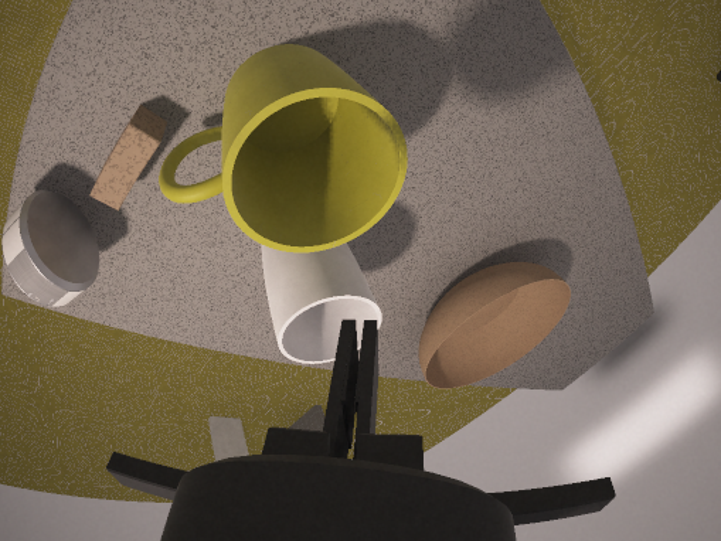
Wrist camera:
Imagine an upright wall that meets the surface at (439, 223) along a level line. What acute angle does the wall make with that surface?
90 degrees

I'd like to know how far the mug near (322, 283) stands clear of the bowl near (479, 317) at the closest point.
14.5 centimeters

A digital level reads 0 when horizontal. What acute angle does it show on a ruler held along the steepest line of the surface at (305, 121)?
0 degrees

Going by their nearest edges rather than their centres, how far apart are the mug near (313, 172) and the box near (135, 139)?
1.0 centimeters

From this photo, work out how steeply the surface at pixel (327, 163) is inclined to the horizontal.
89 degrees

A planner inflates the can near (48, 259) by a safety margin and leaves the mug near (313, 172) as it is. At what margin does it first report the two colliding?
10.1 centimeters

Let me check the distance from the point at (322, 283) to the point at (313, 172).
8.0 centimeters

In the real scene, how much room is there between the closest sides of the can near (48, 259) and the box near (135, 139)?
3.8 centimeters

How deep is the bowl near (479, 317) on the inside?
7.2 centimeters

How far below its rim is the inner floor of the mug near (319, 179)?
11.6 centimeters

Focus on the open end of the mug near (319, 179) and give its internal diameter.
8.6 centimeters

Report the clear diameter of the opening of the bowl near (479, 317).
24.2 centimeters

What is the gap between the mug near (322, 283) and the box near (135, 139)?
12.7 centimeters

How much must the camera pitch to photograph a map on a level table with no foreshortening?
49 degrees

